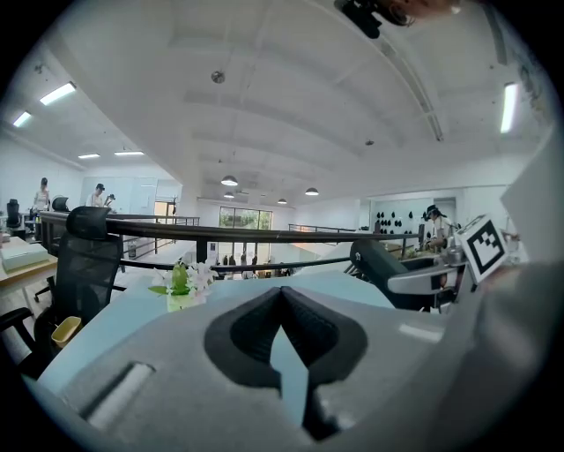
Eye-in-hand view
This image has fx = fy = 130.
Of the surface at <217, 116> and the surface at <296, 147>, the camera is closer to the surface at <217, 116>.
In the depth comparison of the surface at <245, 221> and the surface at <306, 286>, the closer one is the surface at <306, 286>.
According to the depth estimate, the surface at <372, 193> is 4.0 metres from the camera.
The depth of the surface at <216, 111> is 2.5 metres.
